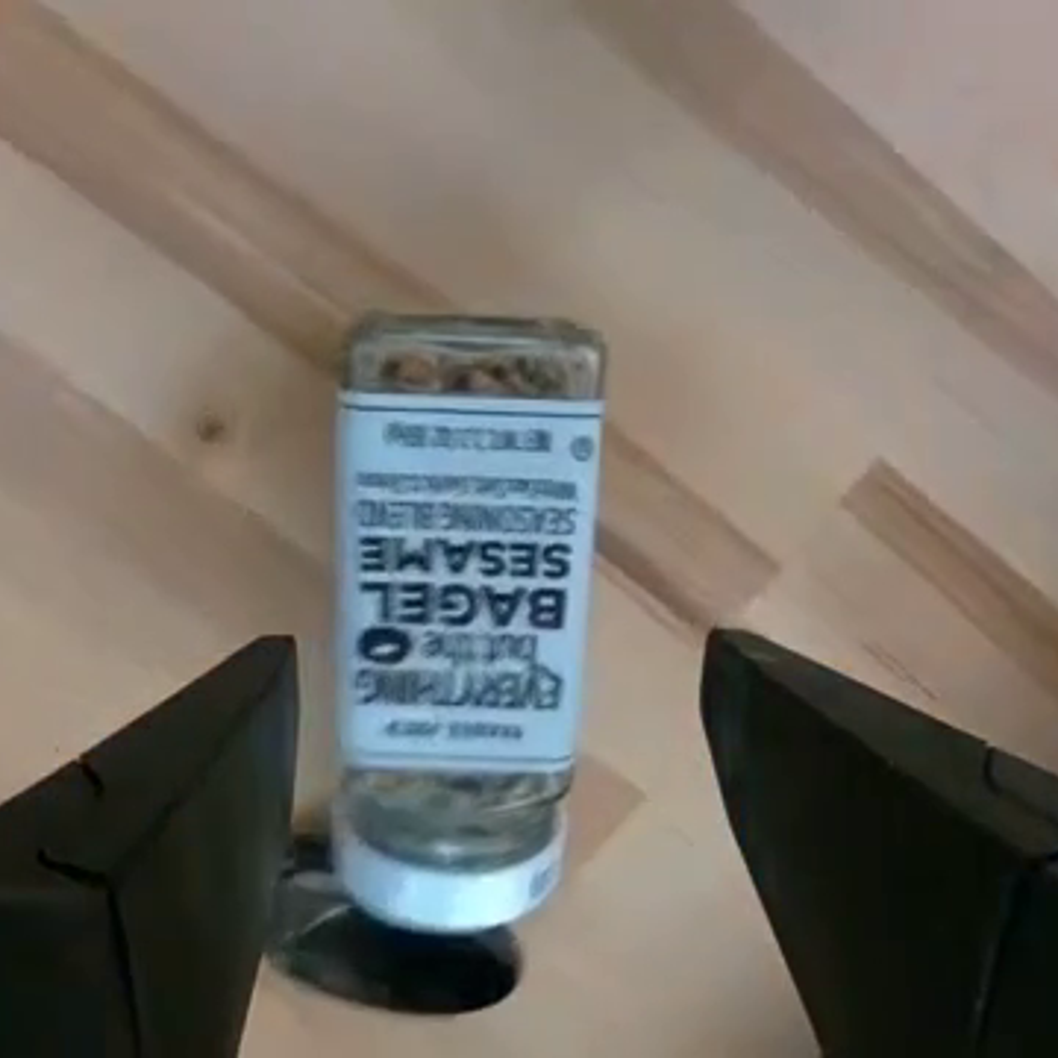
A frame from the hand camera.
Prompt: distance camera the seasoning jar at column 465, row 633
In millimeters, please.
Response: around 159 millimeters

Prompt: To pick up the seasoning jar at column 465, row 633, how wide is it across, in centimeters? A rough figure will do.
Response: around 4 centimeters

